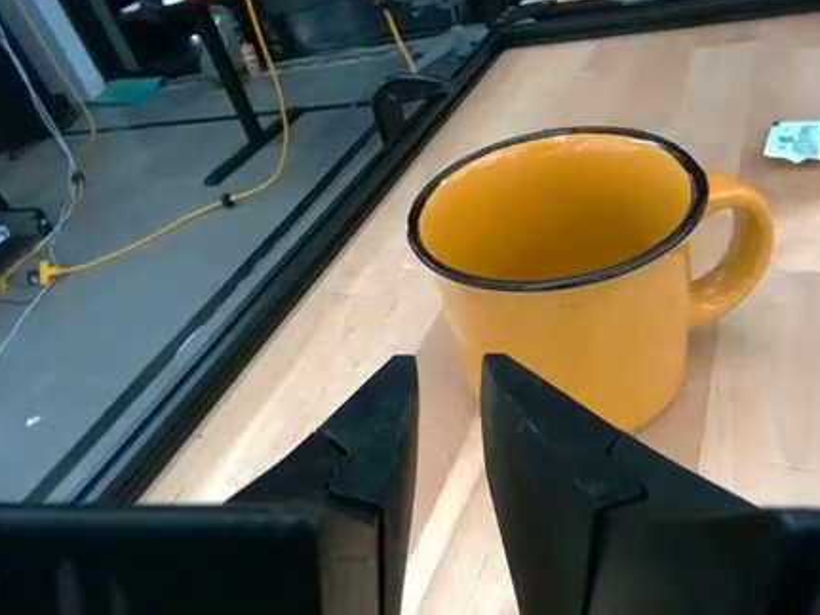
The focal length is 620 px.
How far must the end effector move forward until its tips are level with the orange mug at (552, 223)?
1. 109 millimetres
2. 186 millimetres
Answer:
2
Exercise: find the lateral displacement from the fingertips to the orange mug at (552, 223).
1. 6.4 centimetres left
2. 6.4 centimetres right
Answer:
2
